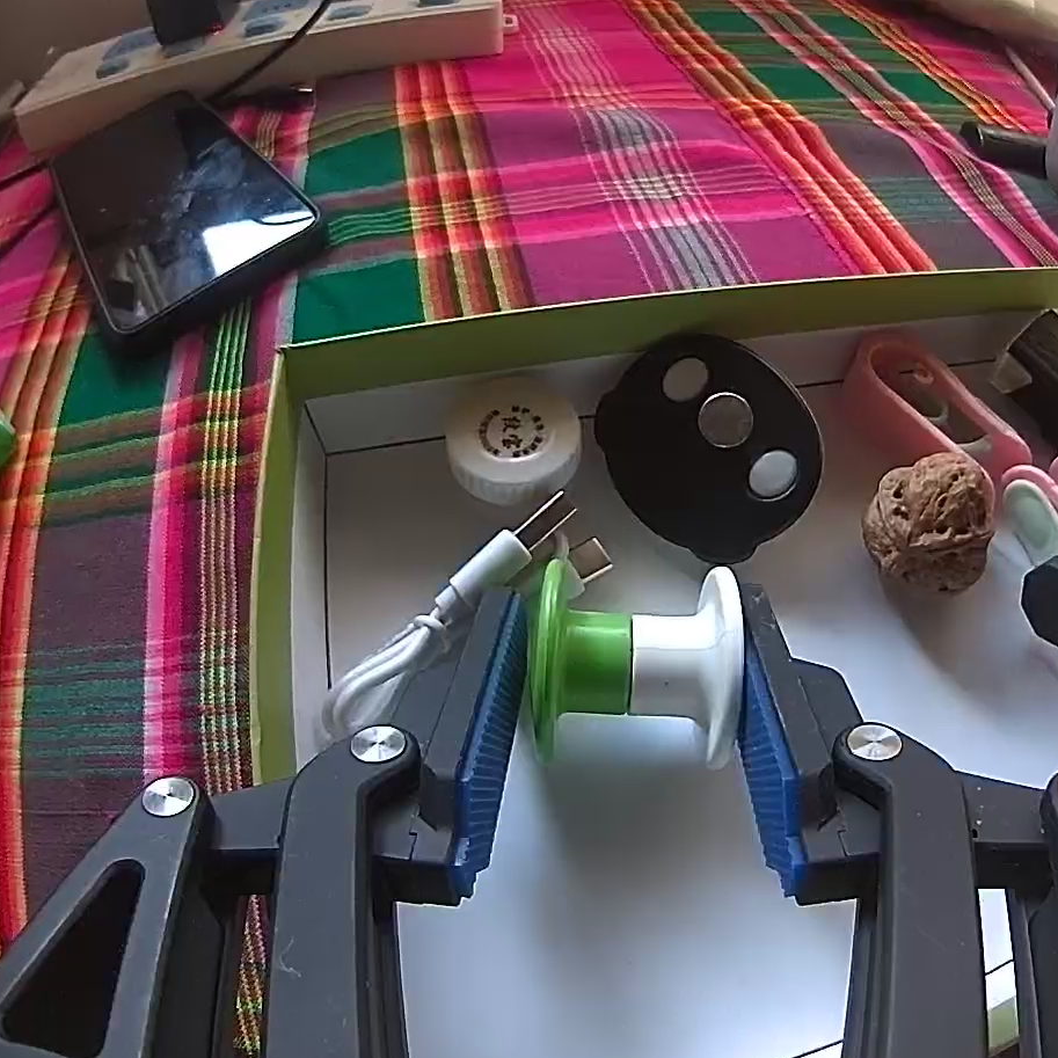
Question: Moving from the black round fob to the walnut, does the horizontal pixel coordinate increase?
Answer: Yes.

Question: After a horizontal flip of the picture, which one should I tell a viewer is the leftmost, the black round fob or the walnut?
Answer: The walnut.

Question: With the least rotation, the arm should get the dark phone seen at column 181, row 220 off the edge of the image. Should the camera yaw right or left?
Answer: Right.

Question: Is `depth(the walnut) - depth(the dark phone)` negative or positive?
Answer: Negative.

